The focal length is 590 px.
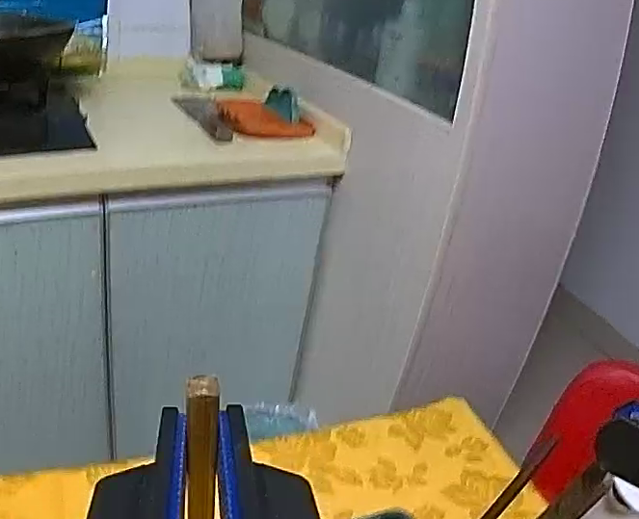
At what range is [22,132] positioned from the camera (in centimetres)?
85.6

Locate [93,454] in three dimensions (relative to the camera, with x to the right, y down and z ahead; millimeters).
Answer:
(-429, 382, 1052)

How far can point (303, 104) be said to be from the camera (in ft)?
3.501

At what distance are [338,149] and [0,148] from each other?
0.541m

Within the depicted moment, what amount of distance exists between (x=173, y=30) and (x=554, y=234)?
3.079 ft

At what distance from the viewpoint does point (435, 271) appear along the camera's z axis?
81.5 cm

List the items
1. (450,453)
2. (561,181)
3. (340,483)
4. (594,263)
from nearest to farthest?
(340,483), (450,453), (561,181), (594,263)

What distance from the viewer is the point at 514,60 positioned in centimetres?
69.7

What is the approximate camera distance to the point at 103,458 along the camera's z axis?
3.512 ft

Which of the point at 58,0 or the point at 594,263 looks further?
the point at 594,263

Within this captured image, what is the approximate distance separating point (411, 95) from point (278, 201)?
0.281 metres

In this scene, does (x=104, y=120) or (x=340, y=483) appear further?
(x=104, y=120)

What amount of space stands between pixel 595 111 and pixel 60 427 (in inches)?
41.57

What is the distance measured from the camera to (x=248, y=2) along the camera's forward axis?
127.0 cm

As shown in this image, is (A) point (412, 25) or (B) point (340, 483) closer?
(B) point (340, 483)

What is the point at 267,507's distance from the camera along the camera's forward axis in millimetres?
91

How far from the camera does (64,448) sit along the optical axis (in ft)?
3.309

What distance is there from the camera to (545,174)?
834 millimetres

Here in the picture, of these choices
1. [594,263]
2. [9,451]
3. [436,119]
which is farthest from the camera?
[594,263]

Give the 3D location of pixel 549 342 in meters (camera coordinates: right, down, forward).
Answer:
(0.875, 0.295, 2.100)

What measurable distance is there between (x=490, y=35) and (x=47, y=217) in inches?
25.32

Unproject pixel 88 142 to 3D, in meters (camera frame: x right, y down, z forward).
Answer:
(-0.354, -0.187, 0.861)

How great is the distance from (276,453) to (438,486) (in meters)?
0.159
